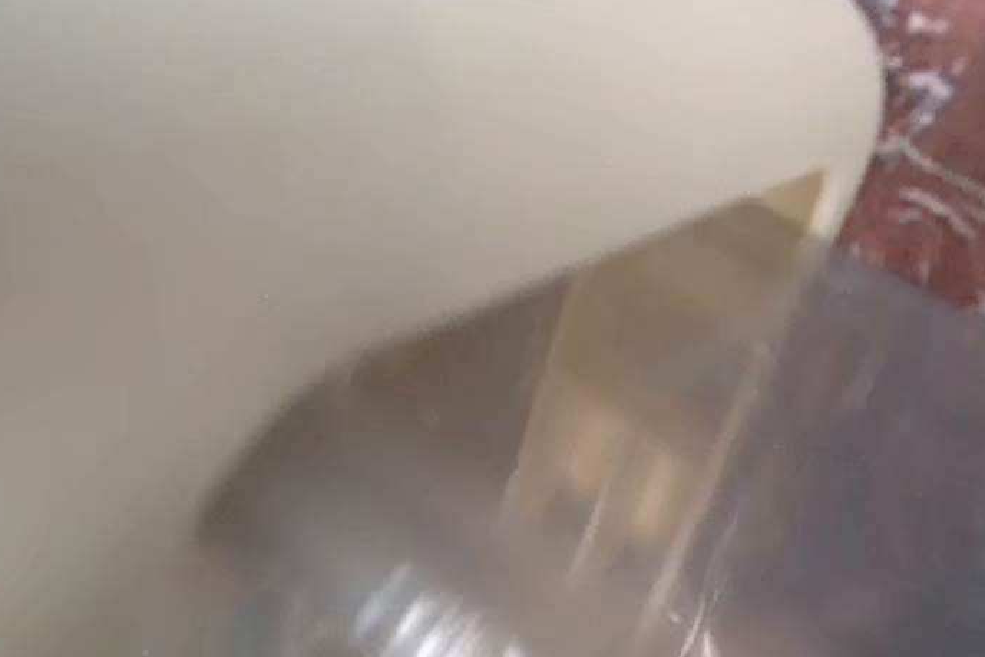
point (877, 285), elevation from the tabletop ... 0.0 cm
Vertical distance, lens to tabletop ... 9.8 cm
